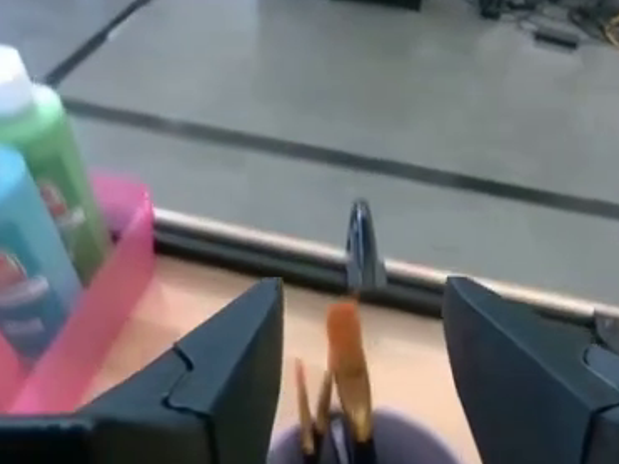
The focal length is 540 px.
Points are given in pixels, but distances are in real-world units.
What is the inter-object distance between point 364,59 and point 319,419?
2185mm

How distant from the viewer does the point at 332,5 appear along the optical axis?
99.30 inches

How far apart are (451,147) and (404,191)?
0.29 m

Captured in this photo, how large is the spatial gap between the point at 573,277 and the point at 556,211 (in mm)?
259

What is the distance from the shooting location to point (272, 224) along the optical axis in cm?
159.2

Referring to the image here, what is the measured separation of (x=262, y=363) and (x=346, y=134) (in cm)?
184.0

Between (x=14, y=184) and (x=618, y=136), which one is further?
(x=618, y=136)

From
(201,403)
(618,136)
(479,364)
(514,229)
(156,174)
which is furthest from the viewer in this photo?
(618,136)

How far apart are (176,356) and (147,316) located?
0.31m

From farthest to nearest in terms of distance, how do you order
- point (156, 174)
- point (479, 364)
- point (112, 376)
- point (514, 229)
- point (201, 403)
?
1. point (156, 174)
2. point (514, 229)
3. point (112, 376)
4. point (479, 364)
5. point (201, 403)

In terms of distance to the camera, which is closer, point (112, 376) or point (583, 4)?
point (112, 376)

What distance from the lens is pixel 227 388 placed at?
0.211ft

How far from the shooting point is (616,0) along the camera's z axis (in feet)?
8.48

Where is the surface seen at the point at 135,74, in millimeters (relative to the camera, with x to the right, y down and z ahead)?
(-675, -615, 2107)

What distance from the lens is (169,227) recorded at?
0.40 metres

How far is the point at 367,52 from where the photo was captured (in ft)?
7.39

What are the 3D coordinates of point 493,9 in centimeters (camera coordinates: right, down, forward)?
(86.3, -104.7, 248.2)

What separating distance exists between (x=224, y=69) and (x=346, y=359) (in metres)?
2.12

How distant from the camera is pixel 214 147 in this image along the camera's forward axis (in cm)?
181.6

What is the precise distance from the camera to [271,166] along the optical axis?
1763 millimetres

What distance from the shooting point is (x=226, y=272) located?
15.29 inches

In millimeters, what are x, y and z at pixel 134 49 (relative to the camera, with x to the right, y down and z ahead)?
(-723, -756, 2230)

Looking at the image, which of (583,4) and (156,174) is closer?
(156,174)
